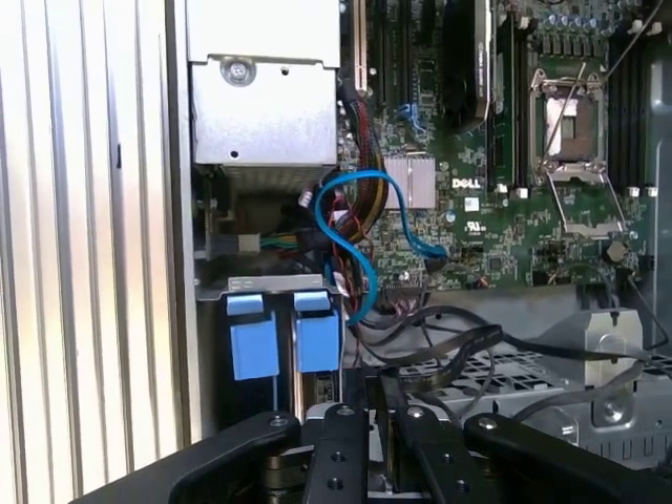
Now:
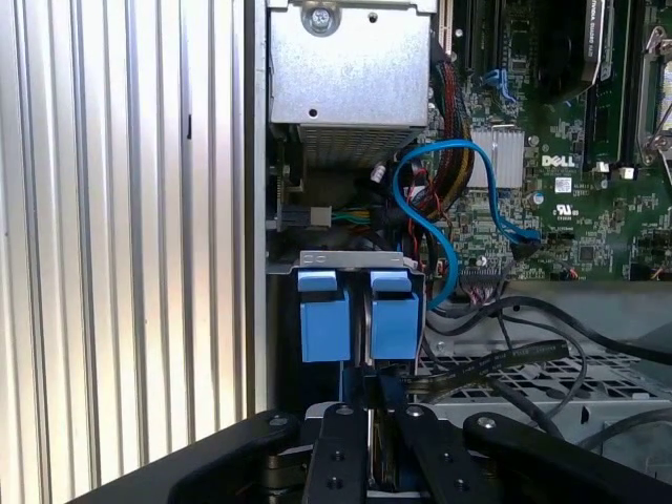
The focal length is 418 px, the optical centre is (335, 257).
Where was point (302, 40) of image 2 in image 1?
[222, 90]
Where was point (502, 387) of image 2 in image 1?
[426, 390]
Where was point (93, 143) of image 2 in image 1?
[16, 174]
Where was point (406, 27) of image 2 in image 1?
[314, 79]
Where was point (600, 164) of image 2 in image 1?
[499, 185]
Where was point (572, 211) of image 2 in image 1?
[481, 227]
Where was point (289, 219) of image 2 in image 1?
[218, 249]
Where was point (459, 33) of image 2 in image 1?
[373, 71]
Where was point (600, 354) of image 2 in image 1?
[511, 353]
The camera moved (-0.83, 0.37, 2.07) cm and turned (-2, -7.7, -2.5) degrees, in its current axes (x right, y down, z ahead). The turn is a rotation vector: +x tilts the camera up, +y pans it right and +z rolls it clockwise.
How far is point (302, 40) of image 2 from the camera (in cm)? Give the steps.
Match in image 1: (222, 90)
Lens distortion: small
With the camera's turn undone = (222, 90) rotated by (2, 7.7, 2.5) degrees = (287, 74)
Shift in y = 74 - 40 = 34 px
Pixels from centre = 74 - 257 = -183 px
Depth = (focal length * move down - pixels from centre * move ahead) / shift = (418 * 0.37 - (-183) * 2.07) / 34 = (154.66 - (-378.81)) / 34 = 533.47 / 34 = 15.7 cm
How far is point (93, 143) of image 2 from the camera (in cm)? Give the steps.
Match in image 1: (16, 174)
Lens distortion: small
With the camera's turn undone = (16, 174) rotated by (2, 7.7, 2.5) degrees = (99, 155)
Shift in y = 155 - 143 = 12 px
Pixels from centre = 155 - 257 = -102 px
Depth = (focal length * move down - pixels from centre * move ahead) / shift = (418 * 0.37 - (-102) * 2.07) / 12 = (154.66 - (-211.14)) / 12 = 365.8 / 12 = 30.5 cm
